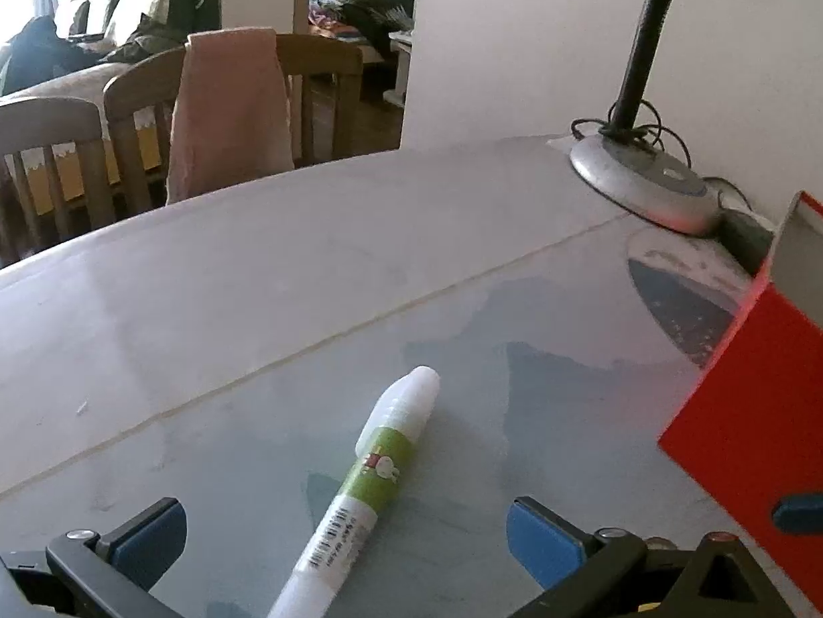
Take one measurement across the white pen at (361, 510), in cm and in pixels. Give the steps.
Actual span ≈ 1.8 cm
Opposite edges: (333, 496), (378, 519)
Span in the image = √((378 - 333)² + (519 - 496)²) = 51 px
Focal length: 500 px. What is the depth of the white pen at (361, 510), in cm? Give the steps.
Distance from the camera = focal length · actual span / span in the image = 500 · 1.8 / 51 = 17.6 cm
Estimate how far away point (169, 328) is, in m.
0.253
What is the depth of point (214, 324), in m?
0.257
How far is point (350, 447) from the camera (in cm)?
21.3
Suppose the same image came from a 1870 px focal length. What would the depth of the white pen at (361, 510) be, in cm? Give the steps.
Distance from the camera = focal length · actual span / span in the image = 1870 · 1.8 / 51 = 66.0 cm
